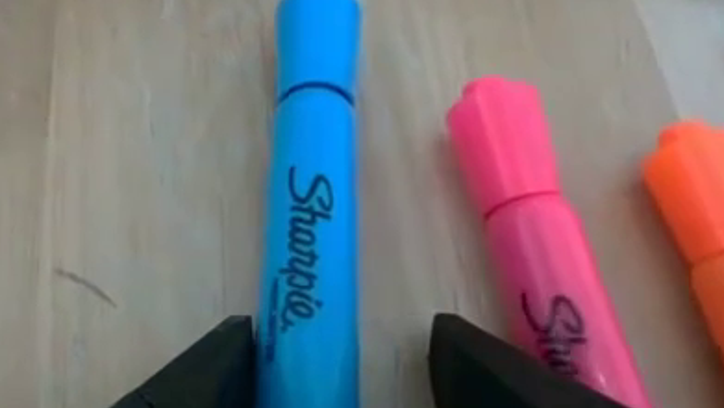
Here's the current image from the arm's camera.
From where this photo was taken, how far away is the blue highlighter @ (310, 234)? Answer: Roughly 0.096 metres from the viewpoint.
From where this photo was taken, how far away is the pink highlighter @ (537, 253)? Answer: Roughly 0.106 metres from the viewpoint.
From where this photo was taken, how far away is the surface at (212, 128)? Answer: Roughly 0.114 metres from the viewpoint.
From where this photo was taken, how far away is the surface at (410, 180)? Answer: Roughly 0.120 metres from the viewpoint.
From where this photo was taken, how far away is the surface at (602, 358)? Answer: Roughly 0.099 metres from the viewpoint.
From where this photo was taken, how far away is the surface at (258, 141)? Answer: Roughly 0.116 metres from the viewpoint.
